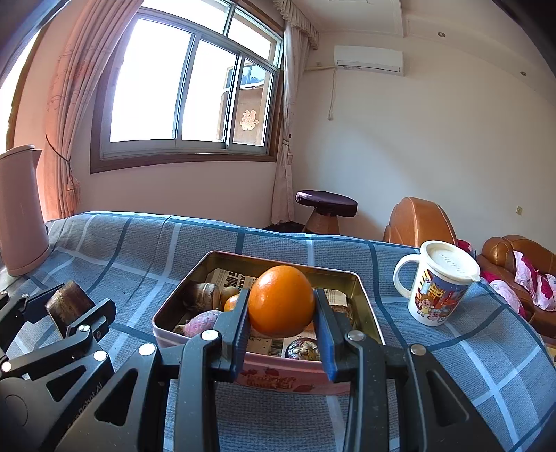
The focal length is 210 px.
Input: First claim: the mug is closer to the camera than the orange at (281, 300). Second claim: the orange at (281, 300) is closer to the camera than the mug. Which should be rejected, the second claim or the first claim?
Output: the first claim
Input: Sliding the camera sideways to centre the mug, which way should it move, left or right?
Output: right
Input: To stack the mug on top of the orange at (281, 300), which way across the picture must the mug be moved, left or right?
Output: left
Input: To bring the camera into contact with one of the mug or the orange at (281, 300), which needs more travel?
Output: the mug
